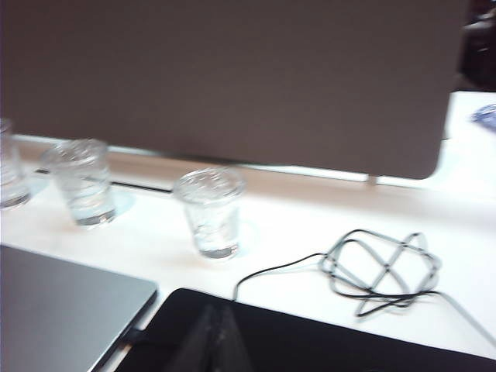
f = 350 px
Looking at this frame, how far are the fingertips from the laptop located at x=67, y=311?
(A) 36.9 centimetres
(B) 76.5 centimetres
(A) 36.9 centimetres
